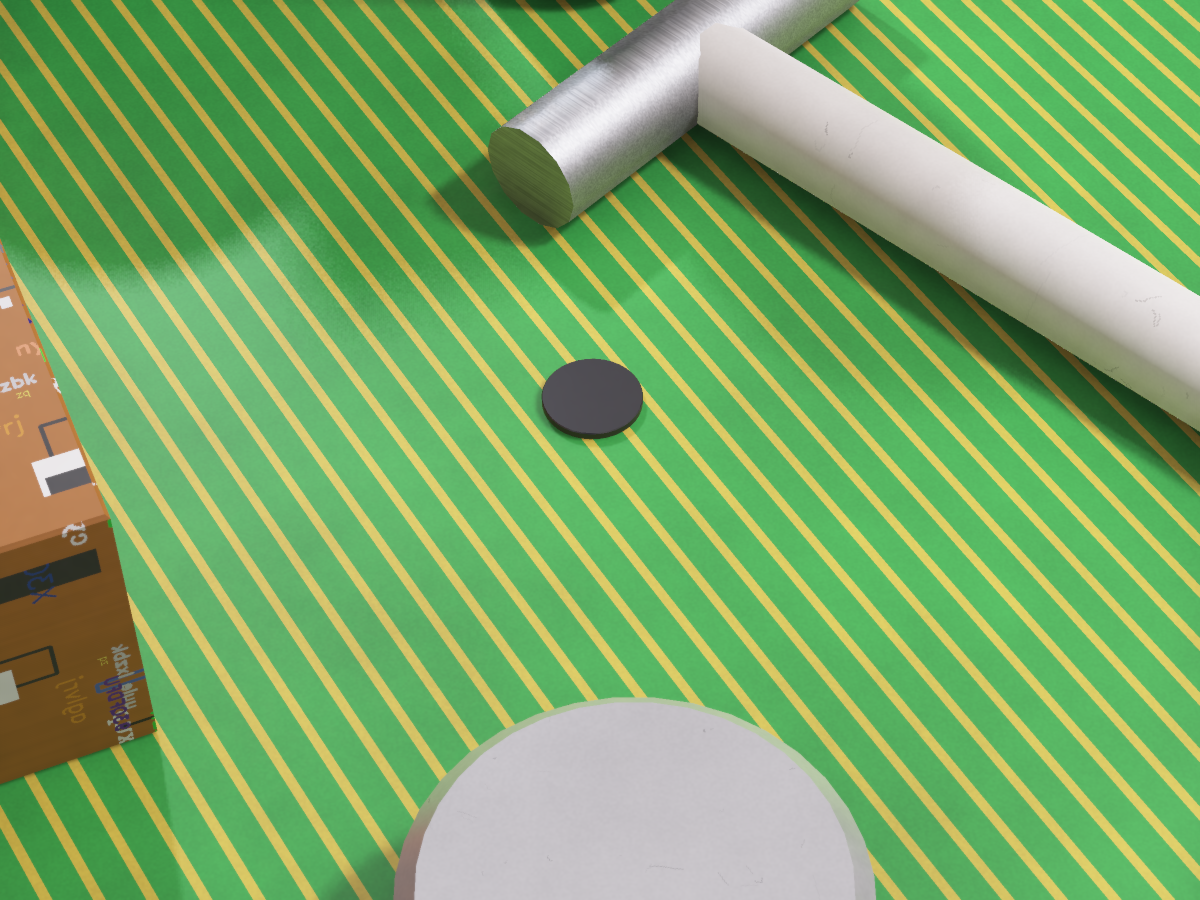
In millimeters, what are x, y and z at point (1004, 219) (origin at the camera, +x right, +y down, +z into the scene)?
(88, -50, 603)

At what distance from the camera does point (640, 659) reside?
1.830ft

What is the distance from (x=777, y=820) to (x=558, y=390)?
142 mm

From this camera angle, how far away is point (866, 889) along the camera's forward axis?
485mm

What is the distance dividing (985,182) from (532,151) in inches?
3.99

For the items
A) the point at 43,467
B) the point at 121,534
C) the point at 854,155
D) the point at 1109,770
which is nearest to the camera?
the point at 43,467

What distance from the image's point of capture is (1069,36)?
68.0 centimetres

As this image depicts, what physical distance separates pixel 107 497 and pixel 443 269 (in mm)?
96

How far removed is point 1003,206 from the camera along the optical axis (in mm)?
606

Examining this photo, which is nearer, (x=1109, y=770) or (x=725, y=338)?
(x=1109, y=770)

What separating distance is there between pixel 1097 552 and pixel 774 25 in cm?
15.8

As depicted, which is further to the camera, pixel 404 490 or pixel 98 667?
pixel 404 490

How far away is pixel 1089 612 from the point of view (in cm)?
56.5

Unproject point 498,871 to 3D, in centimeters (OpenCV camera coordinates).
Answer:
(-1.8, 7.4, 48.5)

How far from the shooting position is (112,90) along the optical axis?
0.669m

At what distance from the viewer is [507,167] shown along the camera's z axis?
0.634 metres

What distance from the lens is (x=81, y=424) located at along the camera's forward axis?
60.0 cm
